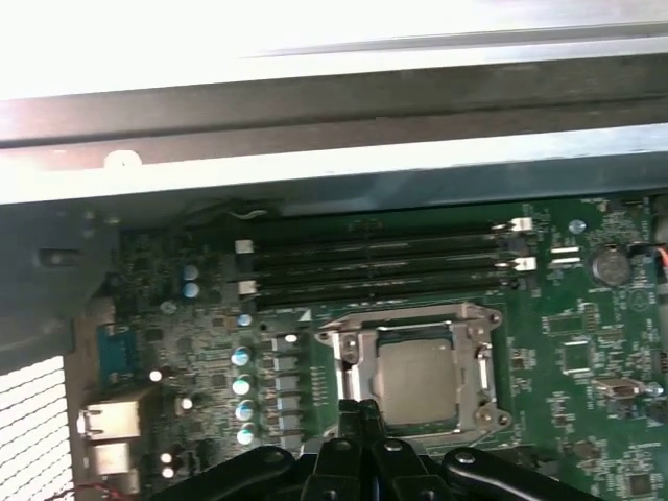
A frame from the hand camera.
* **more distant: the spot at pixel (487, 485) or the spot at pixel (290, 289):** the spot at pixel (290, 289)
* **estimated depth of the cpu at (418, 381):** 22 cm
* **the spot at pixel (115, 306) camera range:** 22 cm
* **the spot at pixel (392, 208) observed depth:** 22 cm
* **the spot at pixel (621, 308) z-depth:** 23 cm
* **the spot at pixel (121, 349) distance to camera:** 21 cm
